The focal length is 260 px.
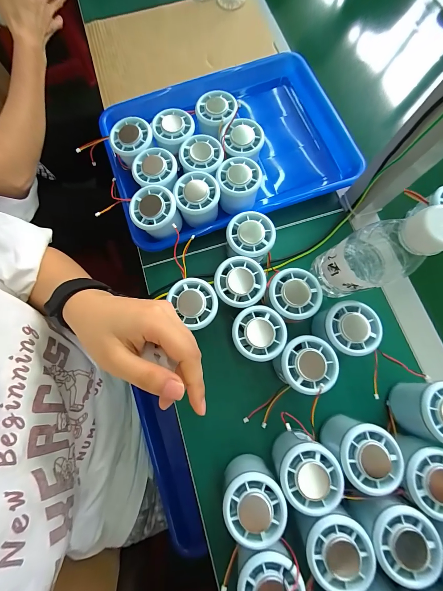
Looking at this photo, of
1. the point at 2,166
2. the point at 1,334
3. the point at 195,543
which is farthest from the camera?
the point at 195,543

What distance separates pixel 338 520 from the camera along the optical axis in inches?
10.26

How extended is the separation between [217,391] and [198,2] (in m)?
0.668

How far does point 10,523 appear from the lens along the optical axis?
19.3 cm

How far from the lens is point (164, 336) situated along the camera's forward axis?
0.200 m

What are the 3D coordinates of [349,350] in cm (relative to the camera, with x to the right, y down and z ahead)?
(13.2, 5.5, 28.9)

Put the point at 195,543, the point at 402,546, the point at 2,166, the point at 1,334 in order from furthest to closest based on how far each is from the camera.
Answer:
the point at 195,543 > the point at 2,166 > the point at 402,546 > the point at 1,334

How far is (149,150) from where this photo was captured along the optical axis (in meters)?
0.315

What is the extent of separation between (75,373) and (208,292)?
199 millimetres

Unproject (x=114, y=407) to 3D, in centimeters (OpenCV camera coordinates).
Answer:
(-16.1, 16.2, 39.8)

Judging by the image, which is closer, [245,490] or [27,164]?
[245,490]

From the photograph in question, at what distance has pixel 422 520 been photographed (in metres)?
0.263

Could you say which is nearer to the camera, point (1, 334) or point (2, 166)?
point (1, 334)

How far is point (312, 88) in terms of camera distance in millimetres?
398

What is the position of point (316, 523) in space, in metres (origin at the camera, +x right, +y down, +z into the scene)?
(0.084, 0.203, 0.262)

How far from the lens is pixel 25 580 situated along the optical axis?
0.189m

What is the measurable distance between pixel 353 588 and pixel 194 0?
0.829 meters

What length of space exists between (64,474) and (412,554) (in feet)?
1.038

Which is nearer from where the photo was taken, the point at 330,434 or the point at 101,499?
the point at 330,434

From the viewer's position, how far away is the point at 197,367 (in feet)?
0.659

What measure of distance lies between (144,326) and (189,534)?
37.8cm

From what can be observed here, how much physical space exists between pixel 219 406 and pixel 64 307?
8.54 inches

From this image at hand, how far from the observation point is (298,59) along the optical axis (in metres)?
0.383
